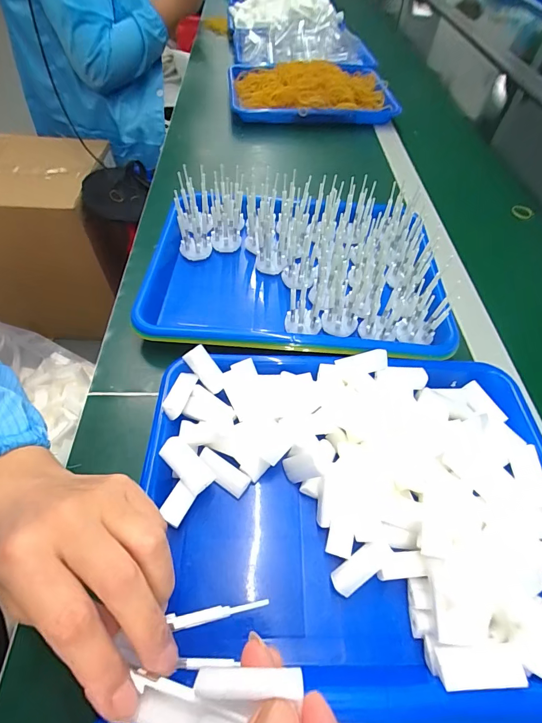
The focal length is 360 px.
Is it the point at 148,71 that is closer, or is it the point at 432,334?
the point at 432,334

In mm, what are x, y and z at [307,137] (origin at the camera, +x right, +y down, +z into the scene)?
(72, -437, 702)

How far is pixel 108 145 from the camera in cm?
103.8

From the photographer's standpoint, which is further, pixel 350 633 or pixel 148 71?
pixel 148 71

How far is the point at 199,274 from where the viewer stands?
437 mm

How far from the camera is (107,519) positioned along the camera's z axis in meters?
0.188

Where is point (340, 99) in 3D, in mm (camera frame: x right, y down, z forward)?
(129, -485, 666)

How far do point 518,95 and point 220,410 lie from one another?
2237mm

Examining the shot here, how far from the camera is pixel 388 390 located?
326 millimetres

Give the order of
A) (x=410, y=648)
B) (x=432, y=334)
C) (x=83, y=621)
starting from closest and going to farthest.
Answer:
(x=83, y=621) < (x=410, y=648) < (x=432, y=334)

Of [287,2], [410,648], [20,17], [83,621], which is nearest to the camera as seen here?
[83,621]

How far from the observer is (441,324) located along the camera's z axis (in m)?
0.357

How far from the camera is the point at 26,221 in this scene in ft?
2.973

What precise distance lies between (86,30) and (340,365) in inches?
39.68

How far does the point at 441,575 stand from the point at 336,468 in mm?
96

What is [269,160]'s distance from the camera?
70.9 centimetres

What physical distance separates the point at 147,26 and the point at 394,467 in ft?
3.734

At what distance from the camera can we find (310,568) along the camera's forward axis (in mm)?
266

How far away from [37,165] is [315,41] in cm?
75.0

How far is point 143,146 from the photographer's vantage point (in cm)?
104.5

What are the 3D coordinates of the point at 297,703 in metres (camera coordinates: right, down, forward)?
(0.011, 0.135, 0.142)

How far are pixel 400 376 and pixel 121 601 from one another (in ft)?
0.896

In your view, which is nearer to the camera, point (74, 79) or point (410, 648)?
point (410, 648)
